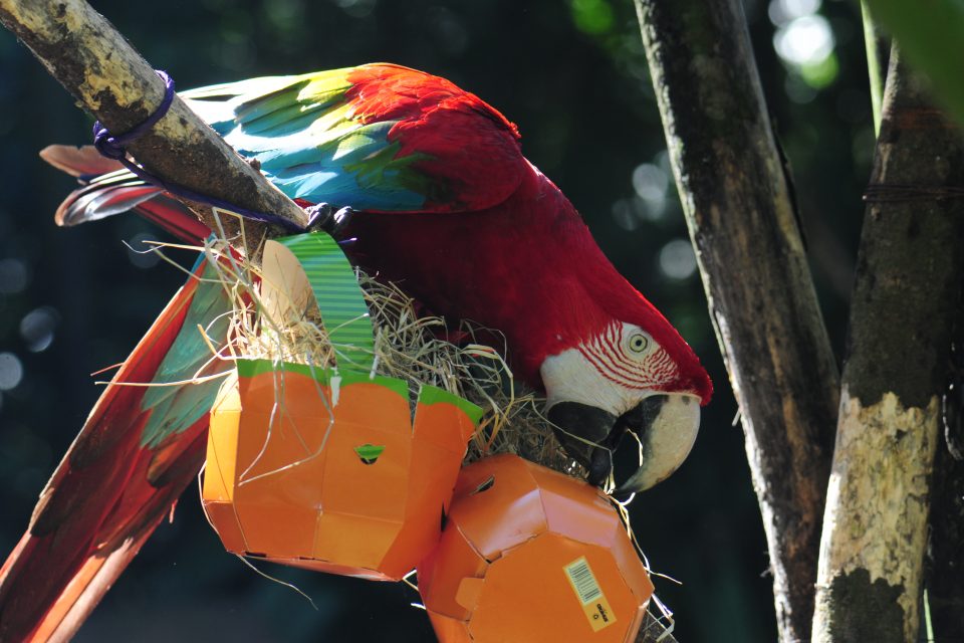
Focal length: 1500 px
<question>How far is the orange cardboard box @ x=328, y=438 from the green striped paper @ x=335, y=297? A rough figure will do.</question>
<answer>10cm</answer>
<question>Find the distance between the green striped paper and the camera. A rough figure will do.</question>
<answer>96cm</answer>
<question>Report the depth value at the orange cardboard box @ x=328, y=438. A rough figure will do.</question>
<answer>92cm</answer>
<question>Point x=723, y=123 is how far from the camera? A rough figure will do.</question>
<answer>128cm</answer>
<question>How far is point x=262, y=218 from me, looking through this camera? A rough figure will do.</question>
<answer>101cm</answer>
